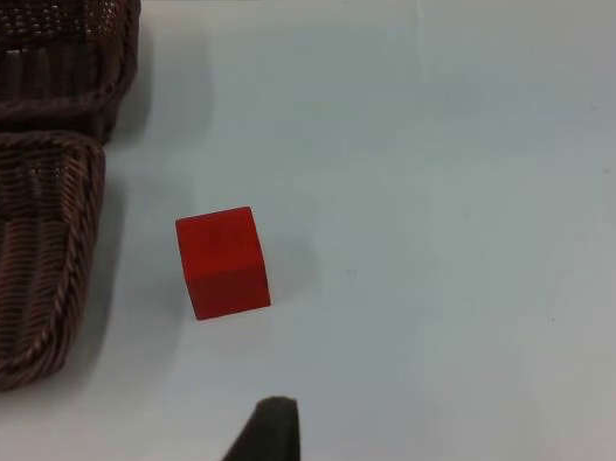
The direct distance between the red cube at column 223, row 262 and the surface at column 98, row 219 works out to 0.084 m.
From the lens, the red cube at column 223, row 262 is about 0.434 m away.
From the viewpoint of this photo, the surface at column 144, row 100 is 0.617 m away.
From where the picture was taken, the surface at column 47, row 430 is about 0.417 m away.
The distance between the lens and the surface at column 576, row 219 is 0.510 m.
The picture puts the surface at column 98, row 219 at a depth of 0.450 m.
Between the surface at column 136, row 215 and the surface at column 527, row 358, the one that lies farther from the camera is the surface at column 136, row 215.
The z-distance from the camera to the surface at column 435, row 34 is 0.668 m.
